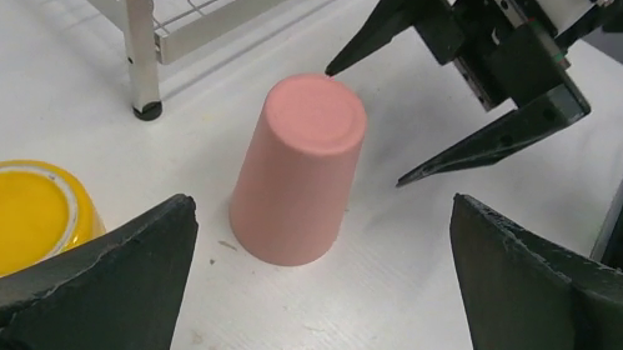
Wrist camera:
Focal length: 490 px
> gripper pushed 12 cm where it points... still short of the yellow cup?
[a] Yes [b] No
[b]
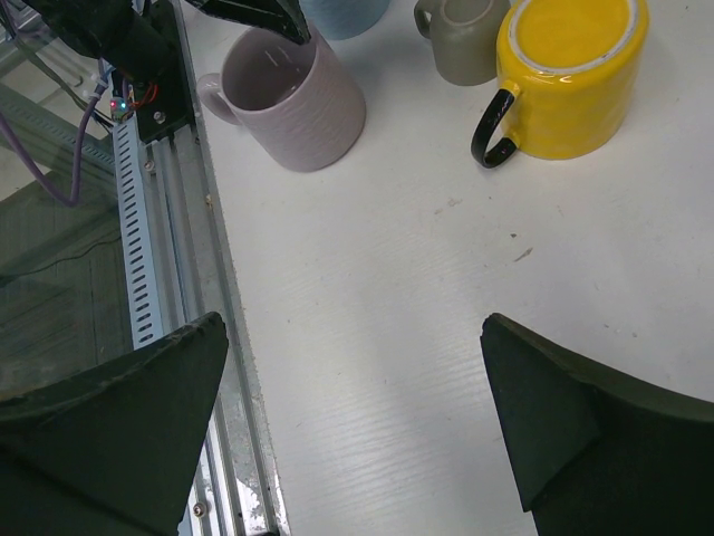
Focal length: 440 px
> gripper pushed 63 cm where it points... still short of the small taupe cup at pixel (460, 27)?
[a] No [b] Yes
[a]
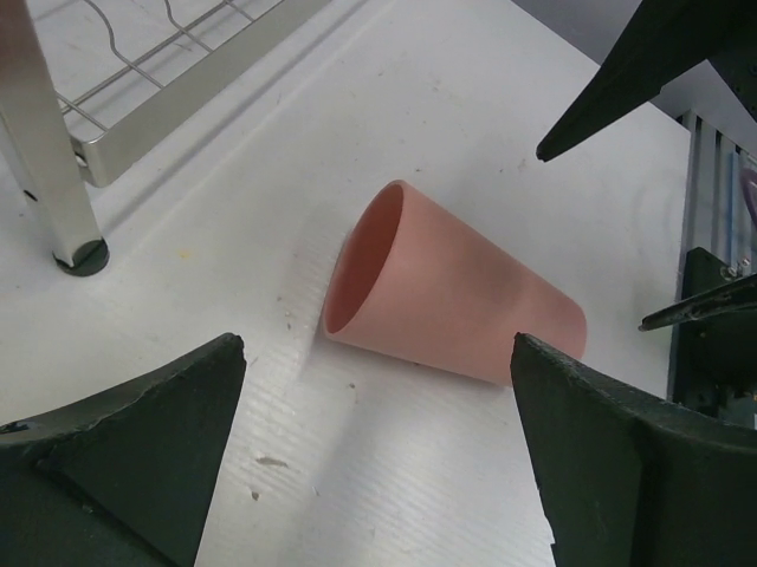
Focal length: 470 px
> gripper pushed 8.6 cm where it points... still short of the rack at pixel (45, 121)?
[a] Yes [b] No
[b]
